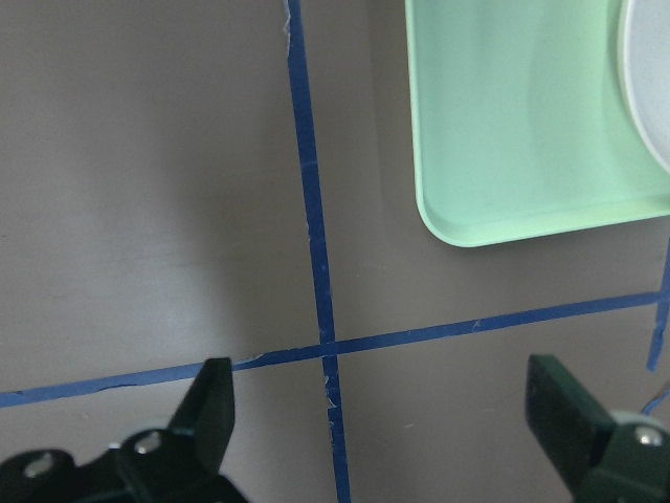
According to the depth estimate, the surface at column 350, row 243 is 29.1 cm from the camera.
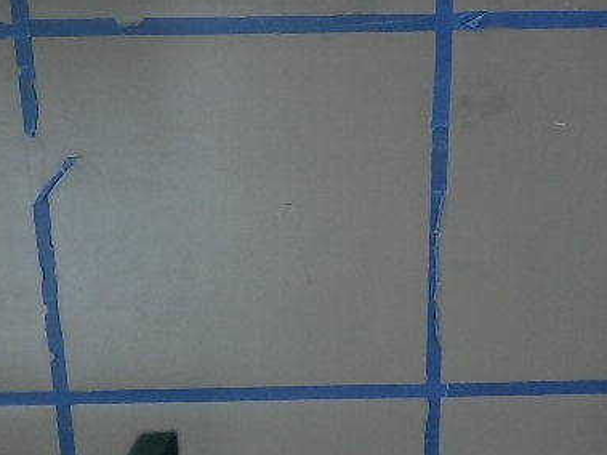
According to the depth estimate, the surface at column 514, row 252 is 46.5 cm from the camera.
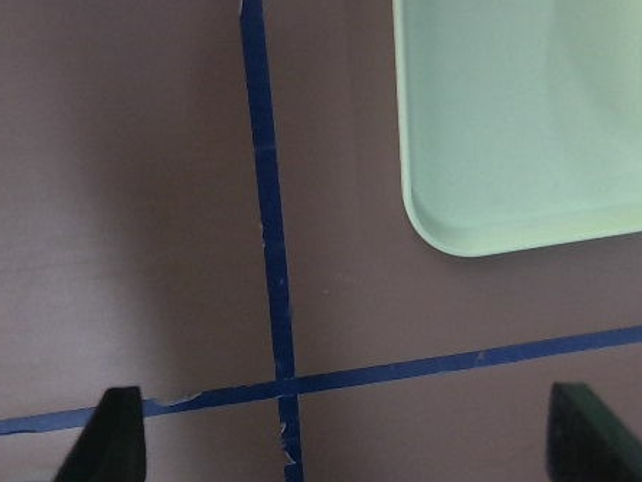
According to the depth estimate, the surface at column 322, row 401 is 33.9 cm from the camera.
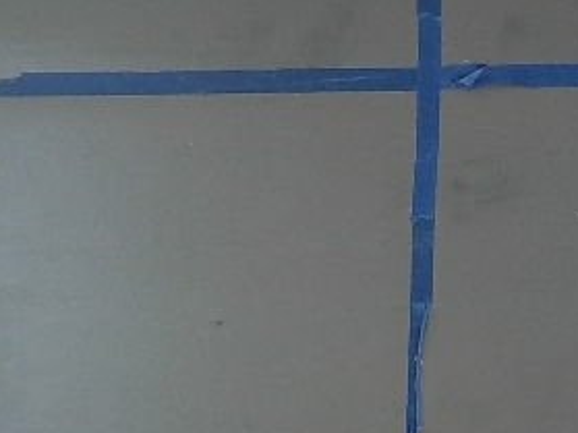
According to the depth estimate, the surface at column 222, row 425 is 44.9 cm from the camera.
